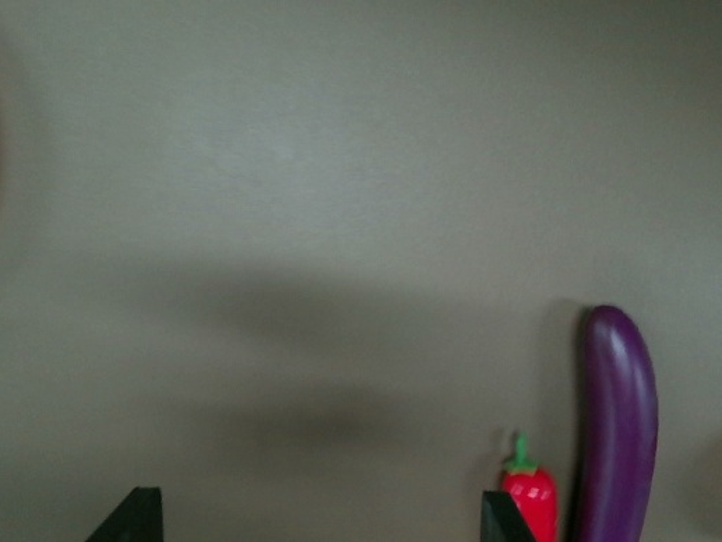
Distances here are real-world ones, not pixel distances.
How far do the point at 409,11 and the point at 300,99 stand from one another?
0.258 ft

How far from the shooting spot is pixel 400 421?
32.6cm

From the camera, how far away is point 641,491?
31.3 cm

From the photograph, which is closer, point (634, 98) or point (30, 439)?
point (30, 439)

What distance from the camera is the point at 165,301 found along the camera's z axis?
0.306 metres

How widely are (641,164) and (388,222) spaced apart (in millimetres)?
158

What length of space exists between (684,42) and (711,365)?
0.656 feet

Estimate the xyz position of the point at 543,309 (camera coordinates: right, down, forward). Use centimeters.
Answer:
(11.2, 2.4, 33.0)

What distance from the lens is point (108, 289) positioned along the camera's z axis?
0.992 feet

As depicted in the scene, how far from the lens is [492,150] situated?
1.048ft

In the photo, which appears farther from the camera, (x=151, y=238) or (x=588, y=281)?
(x=588, y=281)

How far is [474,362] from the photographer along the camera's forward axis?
1.076ft

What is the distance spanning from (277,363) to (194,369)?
4.8cm

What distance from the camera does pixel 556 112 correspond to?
1.054 feet

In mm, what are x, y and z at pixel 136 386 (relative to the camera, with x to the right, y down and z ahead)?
(-130, 67, 308)

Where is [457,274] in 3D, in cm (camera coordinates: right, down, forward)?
(5.7, 0.2, 32.3)

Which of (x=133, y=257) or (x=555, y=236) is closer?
(x=133, y=257)

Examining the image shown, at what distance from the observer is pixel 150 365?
1.010ft

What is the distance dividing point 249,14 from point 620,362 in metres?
0.283

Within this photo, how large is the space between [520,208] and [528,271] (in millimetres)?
38

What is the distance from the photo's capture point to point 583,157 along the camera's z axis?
32.5 centimetres
